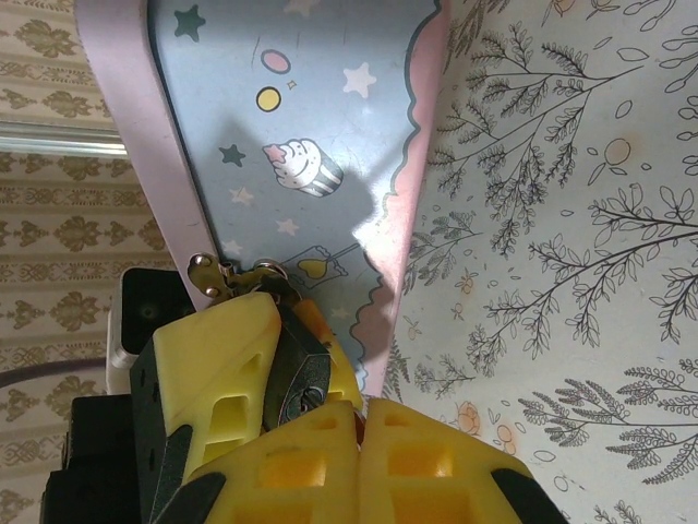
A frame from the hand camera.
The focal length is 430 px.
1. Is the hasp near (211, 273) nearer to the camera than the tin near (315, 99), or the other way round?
The tin.
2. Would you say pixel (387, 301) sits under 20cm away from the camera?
Yes.
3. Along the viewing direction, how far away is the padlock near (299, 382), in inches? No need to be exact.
Approximately 4in.
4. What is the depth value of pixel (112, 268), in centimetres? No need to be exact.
Approximately 76cm.
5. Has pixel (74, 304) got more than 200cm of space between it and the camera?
No.
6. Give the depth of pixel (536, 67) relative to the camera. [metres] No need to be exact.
Approximately 0.17m.
